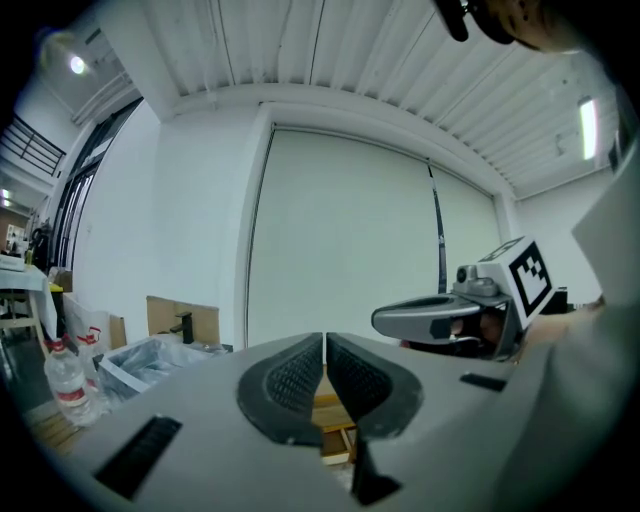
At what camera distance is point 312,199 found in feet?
3.686

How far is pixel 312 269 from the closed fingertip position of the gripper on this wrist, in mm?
945

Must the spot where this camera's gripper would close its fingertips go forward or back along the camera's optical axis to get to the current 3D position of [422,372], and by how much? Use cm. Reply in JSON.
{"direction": "back", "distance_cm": 6.3}

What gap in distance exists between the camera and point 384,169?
128.8 cm

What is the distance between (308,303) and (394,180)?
1357mm

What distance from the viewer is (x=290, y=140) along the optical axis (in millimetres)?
1176

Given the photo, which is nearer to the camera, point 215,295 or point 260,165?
point 215,295

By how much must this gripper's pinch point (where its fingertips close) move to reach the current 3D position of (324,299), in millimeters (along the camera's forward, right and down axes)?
(929, 12, 249)

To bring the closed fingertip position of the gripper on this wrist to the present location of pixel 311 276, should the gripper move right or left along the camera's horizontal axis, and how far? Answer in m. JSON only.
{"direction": "left", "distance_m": 0.079}

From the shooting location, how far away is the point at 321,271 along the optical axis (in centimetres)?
106.1

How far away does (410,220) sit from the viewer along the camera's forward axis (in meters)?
1.258

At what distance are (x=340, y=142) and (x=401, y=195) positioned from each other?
78.0 cm

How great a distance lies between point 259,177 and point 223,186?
0.988 ft

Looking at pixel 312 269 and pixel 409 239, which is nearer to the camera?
pixel 312 269

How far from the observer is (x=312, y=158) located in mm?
1179

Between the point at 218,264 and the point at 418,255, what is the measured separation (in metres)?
1.546

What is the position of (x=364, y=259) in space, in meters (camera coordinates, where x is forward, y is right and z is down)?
(1.131, 0.328, 0.022)

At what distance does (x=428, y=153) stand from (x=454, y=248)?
3.669 ft

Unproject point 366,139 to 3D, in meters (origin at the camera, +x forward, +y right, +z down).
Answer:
(1.277, 0.455, -1.195)

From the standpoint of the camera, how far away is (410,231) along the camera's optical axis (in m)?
1.242

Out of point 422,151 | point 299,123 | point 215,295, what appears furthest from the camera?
point 422,151

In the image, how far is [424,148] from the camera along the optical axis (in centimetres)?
127.1

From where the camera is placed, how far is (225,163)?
887 millimetres

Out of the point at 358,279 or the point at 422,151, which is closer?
the point at 358,279

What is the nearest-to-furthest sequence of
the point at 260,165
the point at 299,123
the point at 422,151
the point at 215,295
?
the point at 215,295 < the point at 260,165 < the point at 299,123 < the point at 422,151

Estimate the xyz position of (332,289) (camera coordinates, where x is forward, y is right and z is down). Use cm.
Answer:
(105.9, 7.7, 23.5)

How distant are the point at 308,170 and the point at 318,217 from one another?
0.436 metres
